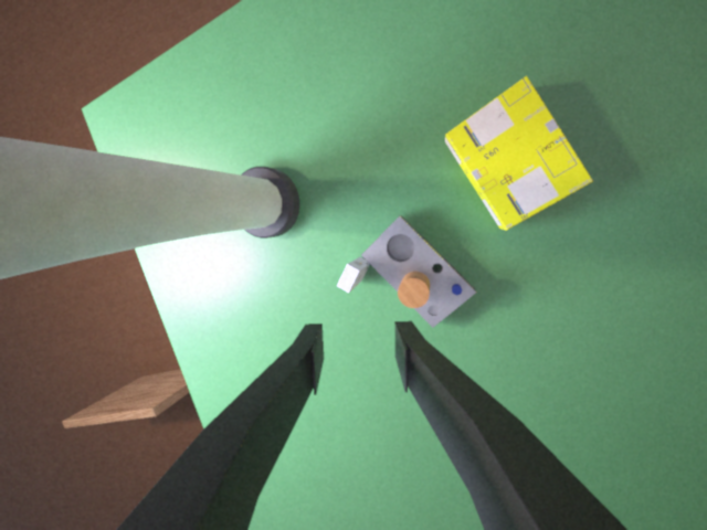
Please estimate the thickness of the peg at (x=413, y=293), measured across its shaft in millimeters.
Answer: 31
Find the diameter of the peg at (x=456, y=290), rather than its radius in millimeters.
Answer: 10
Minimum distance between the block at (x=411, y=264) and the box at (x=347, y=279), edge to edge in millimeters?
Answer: 4
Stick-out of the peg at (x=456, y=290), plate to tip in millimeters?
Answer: 10
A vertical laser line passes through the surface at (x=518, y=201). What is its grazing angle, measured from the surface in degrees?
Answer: 90
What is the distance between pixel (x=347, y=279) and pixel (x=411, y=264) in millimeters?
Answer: 74
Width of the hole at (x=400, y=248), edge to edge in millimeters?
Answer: 31
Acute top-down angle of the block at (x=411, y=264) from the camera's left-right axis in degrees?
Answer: 43
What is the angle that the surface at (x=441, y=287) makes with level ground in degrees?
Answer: 0
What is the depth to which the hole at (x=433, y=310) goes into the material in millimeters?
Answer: 3
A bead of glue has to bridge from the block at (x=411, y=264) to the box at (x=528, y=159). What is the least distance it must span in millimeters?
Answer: 63
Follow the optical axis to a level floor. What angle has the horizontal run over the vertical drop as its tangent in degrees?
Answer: 19
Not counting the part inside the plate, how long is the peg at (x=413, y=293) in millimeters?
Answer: 36
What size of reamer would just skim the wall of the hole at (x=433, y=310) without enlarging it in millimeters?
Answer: 13
